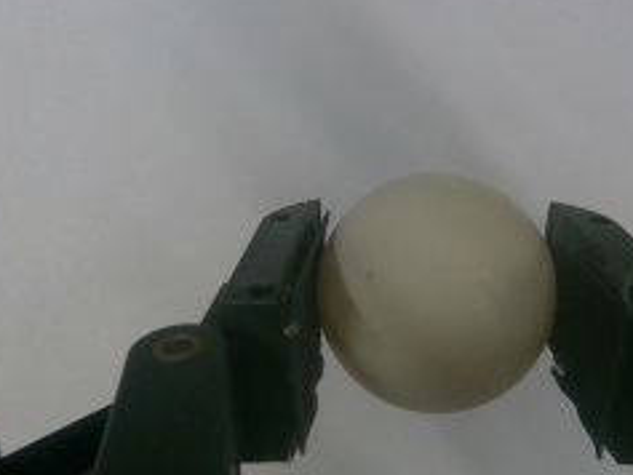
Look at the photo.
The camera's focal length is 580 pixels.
Give me the depth of the cream ball seen at column 434, row 292.
Options: 3.0 in | 5.9 in | 1.6 in
3.0 in
Which of the spot at column 225, row 60 and the spot at column 348, row 308 is at the greater distance from the camera?
Options: the spot at column 348, row 308 | the spot at column 225, row 60
the spot at column 225, row 60
Taking depth into account, what's the distance between the spot at column 252, row 206 and the spot at column 516, row 278?
Options: 6.2 in | 13.7 in
6.2 in
Estimate how far from the lens the spot at column 516, row 278 is.
Options: 5.4 in | 3.2 in
3.2 in
What is the depth value of the spot at column 252, row 206?
Options: 5.8 in | 9.0 in | 3.7 in | 2.4 in
9.0 in
